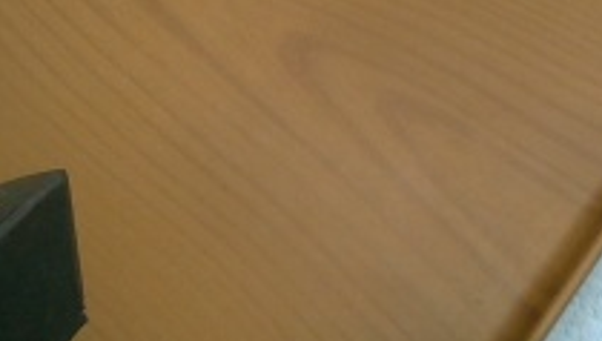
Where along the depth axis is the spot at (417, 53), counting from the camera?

Somewhere near 19.4 cm.

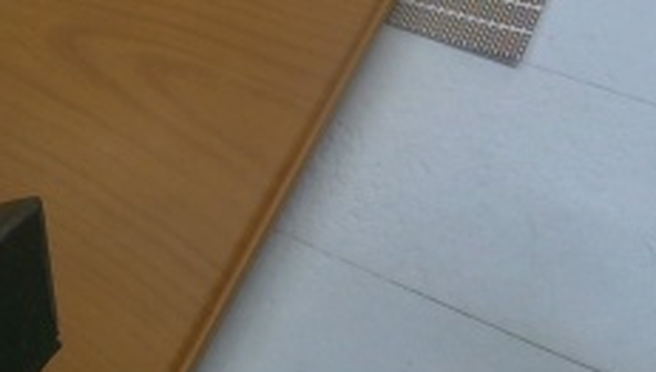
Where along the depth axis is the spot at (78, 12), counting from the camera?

Somewhere near 23.0 cm.

